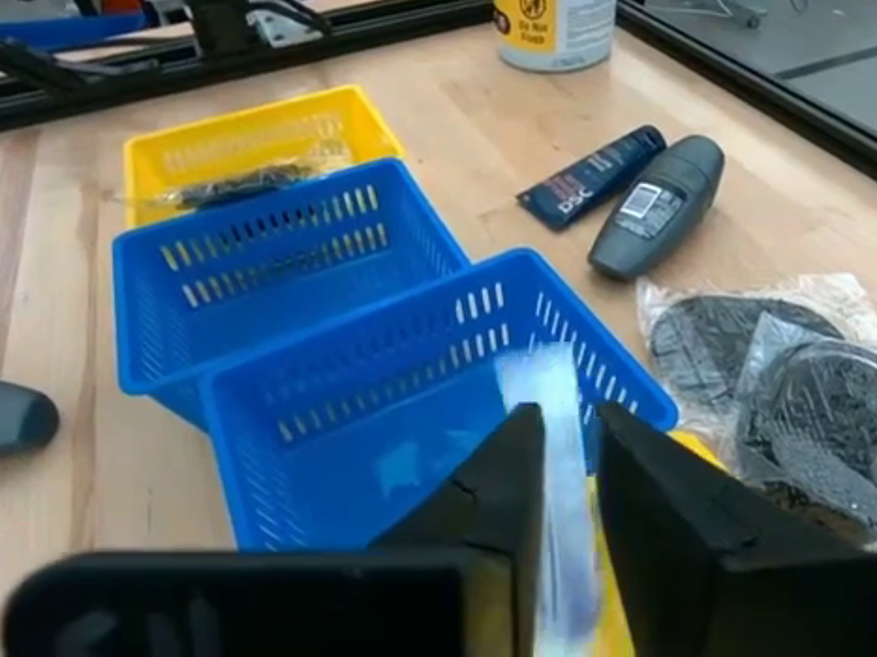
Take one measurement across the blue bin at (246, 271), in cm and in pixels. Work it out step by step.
Actual size: about 16.2 cm
Opposite edges: (118, 358), (411, 178)
Size in pixels = sqrt((411 - 118)^2 + (358 - 178)^2) = 344 px
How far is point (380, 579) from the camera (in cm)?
3.4
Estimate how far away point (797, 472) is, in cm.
24.0
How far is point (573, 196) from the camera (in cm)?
39.1
